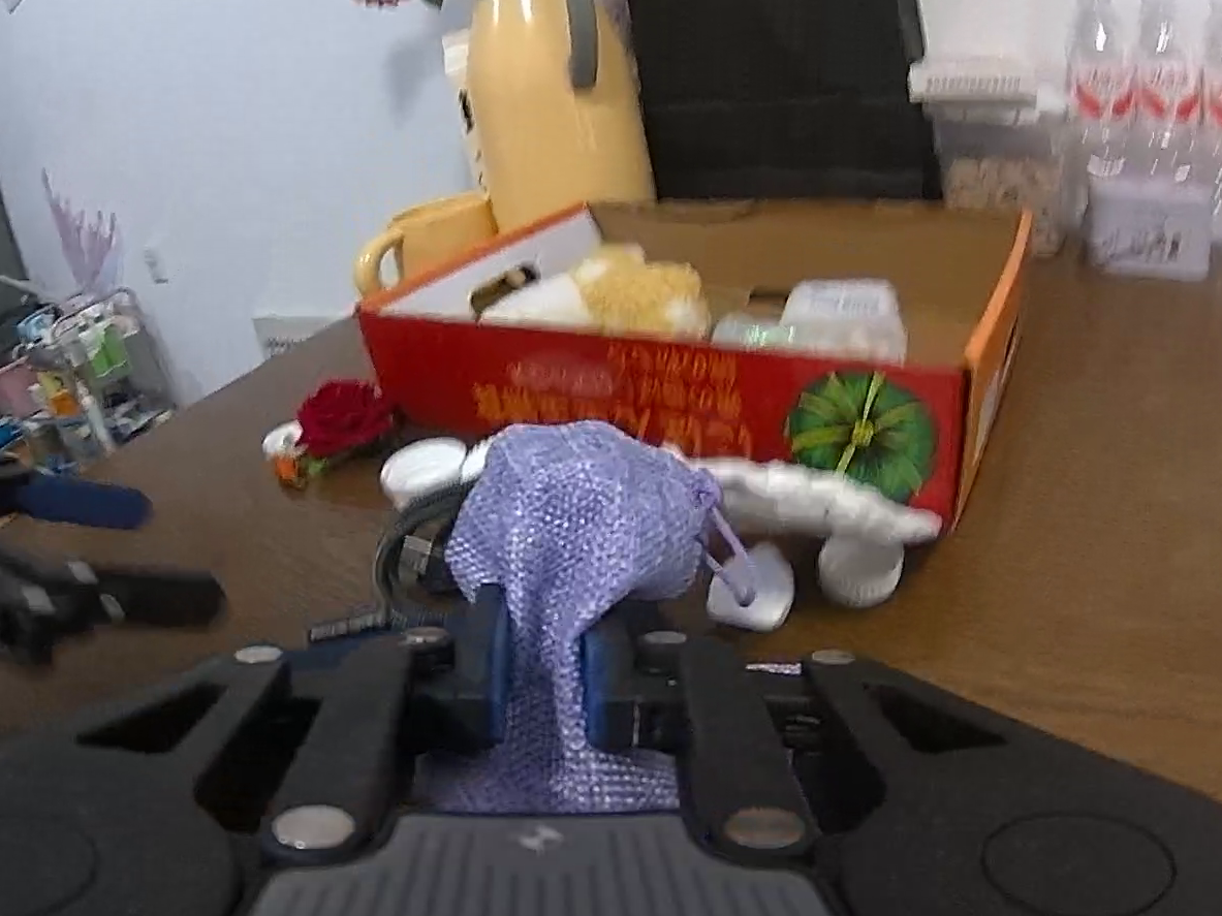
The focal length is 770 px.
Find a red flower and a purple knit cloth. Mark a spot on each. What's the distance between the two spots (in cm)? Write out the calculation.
Red flower: at (343, 414), depth ≈ 41.1 cm
Purple knit cloth: at (578, 516), depth ≈ 12.8 cm
Gap across the image ≈ 11.7 cm
Depth gap = 41.1 - 12.8 = 28.3 cm
Total distance = sqrt(gap across the image^2 + depth gap^2) = sqrt(11.7^2 + 28.3^2) = 30.6 cm
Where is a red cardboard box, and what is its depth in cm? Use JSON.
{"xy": [905, 428], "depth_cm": 24.8}
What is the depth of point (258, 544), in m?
0.360
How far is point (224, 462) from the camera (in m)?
0.461
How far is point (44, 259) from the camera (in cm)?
208.5
